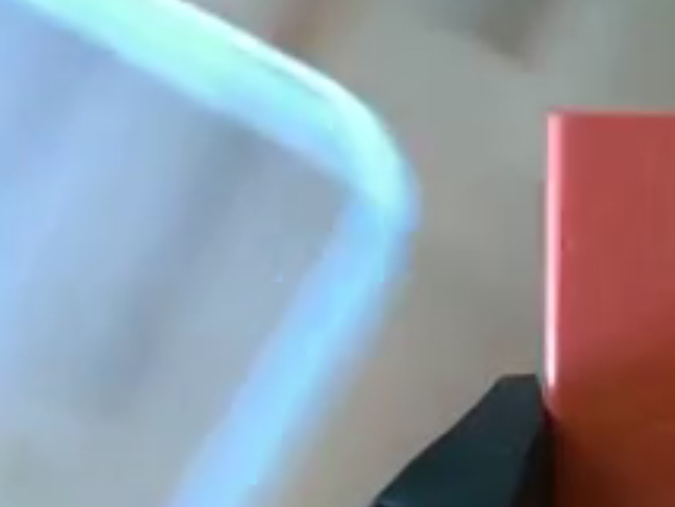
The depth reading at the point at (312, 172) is 23.4 cm.
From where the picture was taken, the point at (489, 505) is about 7.5 cm away.
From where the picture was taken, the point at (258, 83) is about 23.6 cm away.
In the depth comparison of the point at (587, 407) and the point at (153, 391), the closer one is the point at (587, 407).
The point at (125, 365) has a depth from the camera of 23.8 cm.
